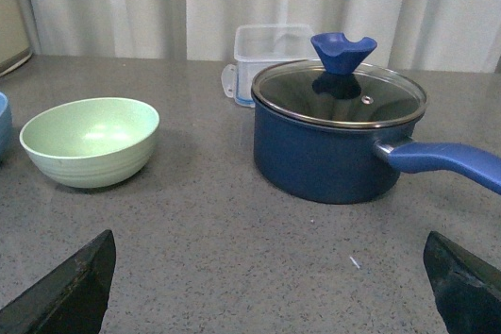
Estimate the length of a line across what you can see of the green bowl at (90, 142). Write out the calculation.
Actual size ≈ 12.5 cm
Opposite edges: (21, 142), (155, 142)
Size in the image = 155 - 21 = 134 px
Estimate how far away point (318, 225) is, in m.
0.335
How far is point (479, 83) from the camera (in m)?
0.655
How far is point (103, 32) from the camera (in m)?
0.761
